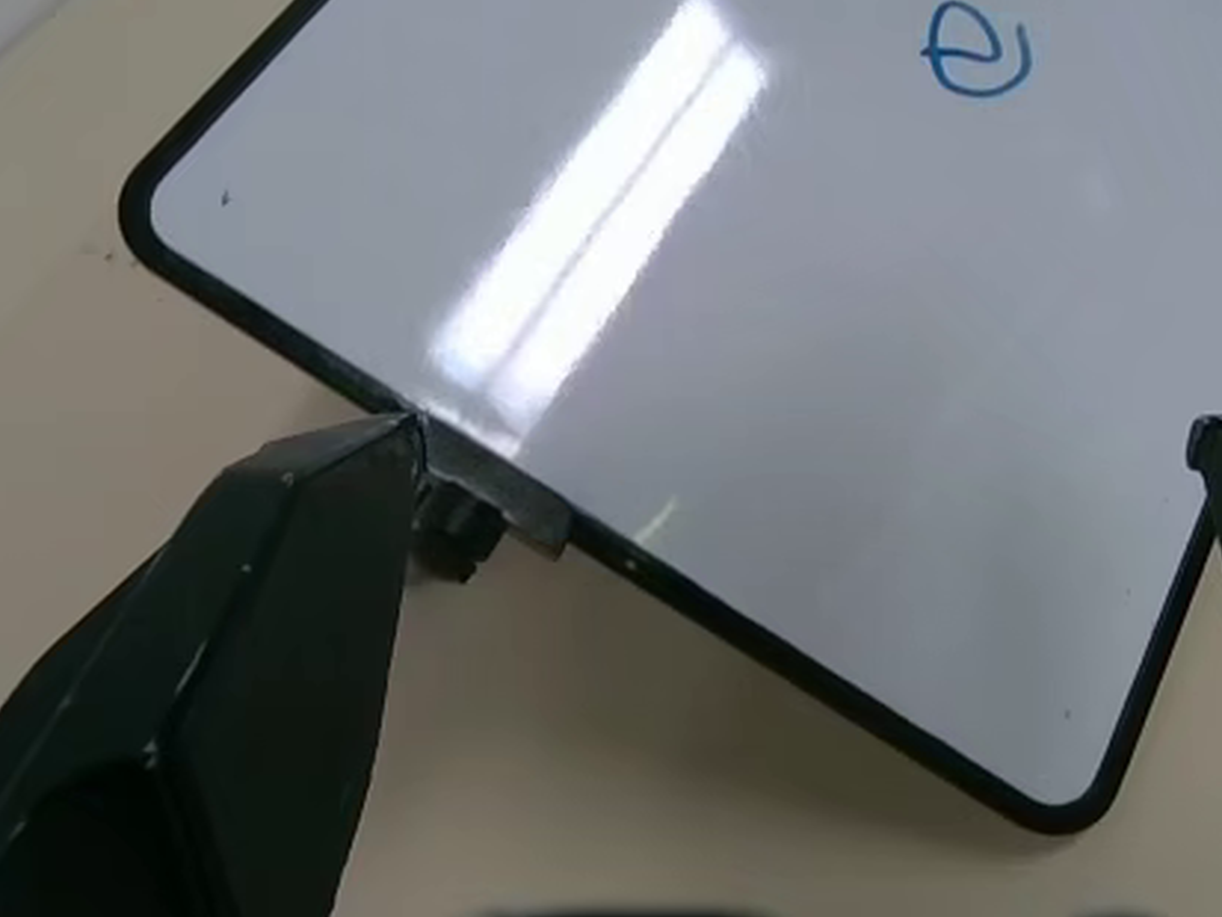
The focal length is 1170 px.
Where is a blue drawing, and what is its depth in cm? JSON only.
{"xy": [939, 51], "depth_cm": 22.7}
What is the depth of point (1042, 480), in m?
0.20
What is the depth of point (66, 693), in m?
0.06
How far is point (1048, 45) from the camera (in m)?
0.23
